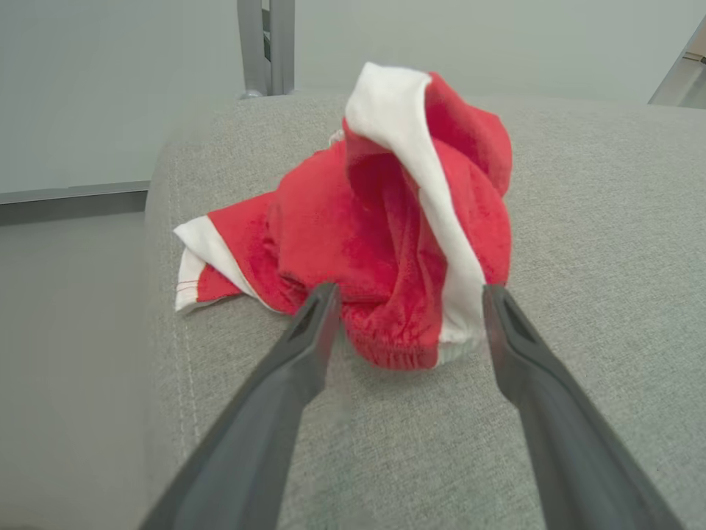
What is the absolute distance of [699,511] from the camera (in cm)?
13.0

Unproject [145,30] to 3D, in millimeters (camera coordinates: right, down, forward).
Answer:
(-291, -329, 556)

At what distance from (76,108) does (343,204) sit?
0.65 meters

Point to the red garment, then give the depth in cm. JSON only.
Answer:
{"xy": [376, 220], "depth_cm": 14.5}

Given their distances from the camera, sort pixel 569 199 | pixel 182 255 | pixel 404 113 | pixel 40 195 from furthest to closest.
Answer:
1. pixel 40 195
2. pixel 569 199
3. pixel 182 255
4. pixel 404 113

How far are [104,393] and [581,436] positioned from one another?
620mm

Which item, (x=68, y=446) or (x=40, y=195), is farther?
(x=40, y=195)

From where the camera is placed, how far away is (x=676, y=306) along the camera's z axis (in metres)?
0.20

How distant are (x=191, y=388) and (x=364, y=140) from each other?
147mm

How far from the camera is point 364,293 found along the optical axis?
0.13 metres

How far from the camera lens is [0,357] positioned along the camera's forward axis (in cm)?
54.4

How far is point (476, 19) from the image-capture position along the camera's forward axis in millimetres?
653

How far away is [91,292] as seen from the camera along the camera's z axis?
0.64 metres

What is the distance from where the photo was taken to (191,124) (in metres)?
0.35

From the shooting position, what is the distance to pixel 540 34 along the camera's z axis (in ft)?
2.29

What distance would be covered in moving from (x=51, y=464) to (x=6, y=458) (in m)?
0.06

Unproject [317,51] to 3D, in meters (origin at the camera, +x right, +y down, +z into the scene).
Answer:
(-0.057, -0.353, 0.634)

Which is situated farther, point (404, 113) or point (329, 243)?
point (329, 243)
